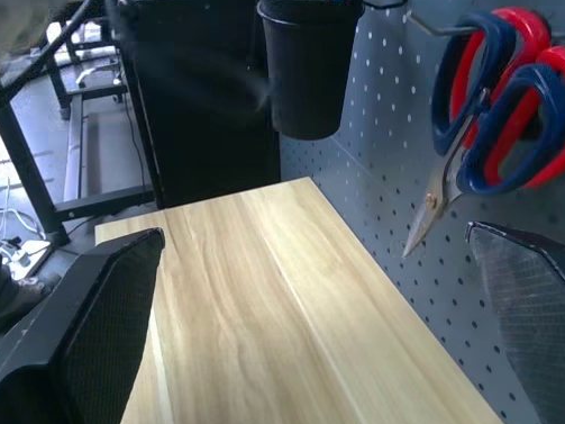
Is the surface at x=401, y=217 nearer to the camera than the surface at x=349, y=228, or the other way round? the surface at x=401, y=217
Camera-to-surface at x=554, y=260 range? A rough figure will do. 8 cm
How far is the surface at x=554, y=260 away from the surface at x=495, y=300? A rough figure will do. 2 cm
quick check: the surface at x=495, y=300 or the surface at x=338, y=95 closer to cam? the surface at x=495, y=300
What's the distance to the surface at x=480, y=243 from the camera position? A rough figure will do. 10 cm
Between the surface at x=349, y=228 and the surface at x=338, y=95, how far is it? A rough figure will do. 23 cm
